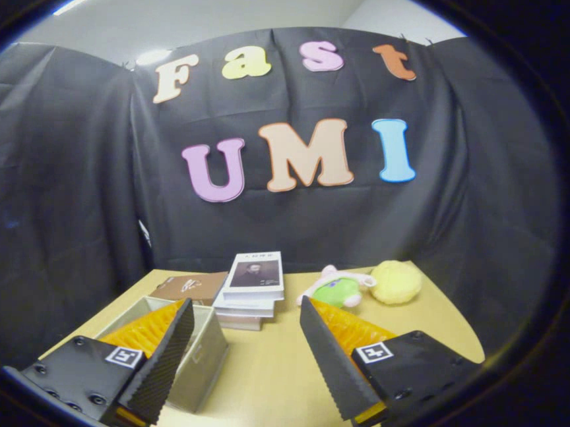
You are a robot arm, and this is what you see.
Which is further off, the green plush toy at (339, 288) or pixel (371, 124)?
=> That's pixel (371, 124).
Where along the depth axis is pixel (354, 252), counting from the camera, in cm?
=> 94.6 centimeters or so.
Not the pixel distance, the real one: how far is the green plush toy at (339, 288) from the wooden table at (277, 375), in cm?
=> About 30.1 centimeters apart.
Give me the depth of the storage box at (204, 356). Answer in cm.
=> Maybe 28.9 centimeters.
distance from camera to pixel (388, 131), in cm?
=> Maybe 80.1 centimeters.
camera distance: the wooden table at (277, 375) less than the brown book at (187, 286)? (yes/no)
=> yes
